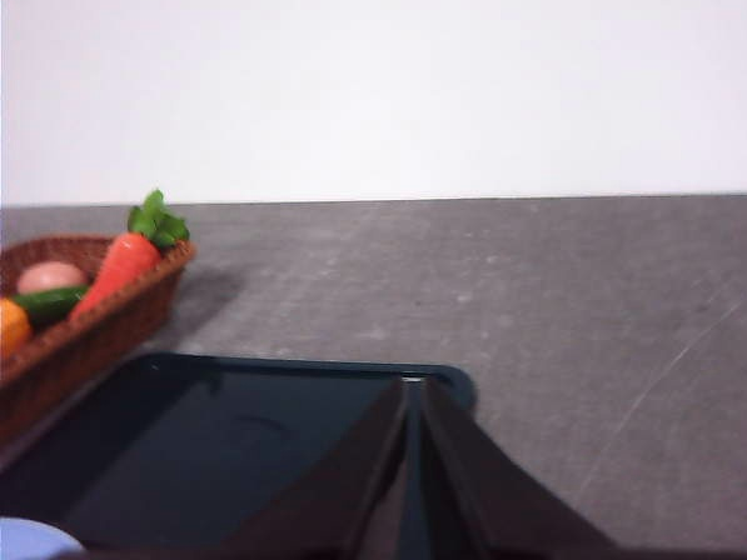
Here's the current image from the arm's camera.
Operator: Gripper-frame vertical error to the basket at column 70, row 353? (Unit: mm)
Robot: 127 millimetres down.
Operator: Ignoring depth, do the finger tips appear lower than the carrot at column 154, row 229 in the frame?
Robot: Yes.
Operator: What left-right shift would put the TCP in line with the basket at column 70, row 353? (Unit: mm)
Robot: 230 millimetres left.
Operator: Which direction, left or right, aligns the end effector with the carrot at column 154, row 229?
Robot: Left.
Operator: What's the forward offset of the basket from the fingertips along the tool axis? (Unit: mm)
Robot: About 231 millimetres.
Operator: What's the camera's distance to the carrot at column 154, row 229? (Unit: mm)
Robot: About 487 millimetres.
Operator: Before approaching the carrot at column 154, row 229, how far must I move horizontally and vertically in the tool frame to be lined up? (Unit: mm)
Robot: 220 millimetres left, then 81 millimetres down.
